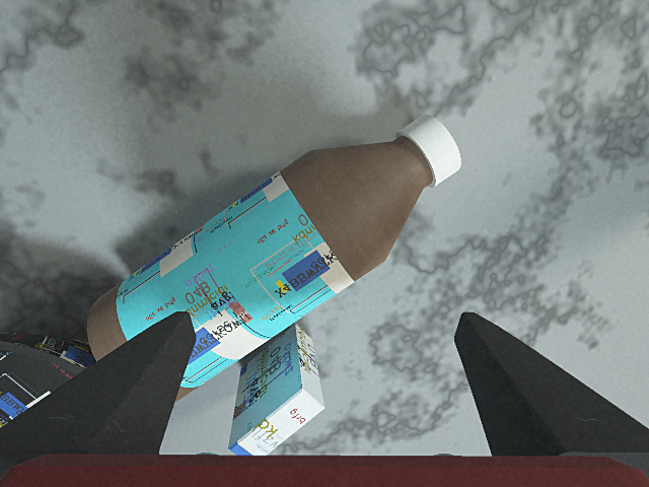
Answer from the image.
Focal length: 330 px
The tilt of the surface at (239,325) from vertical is 76 deg.
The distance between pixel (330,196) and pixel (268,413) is 101 millimetres.
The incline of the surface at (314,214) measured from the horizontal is 24 deg.
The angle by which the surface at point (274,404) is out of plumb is 1 deg.
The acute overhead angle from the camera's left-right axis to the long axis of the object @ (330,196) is 34 deg.
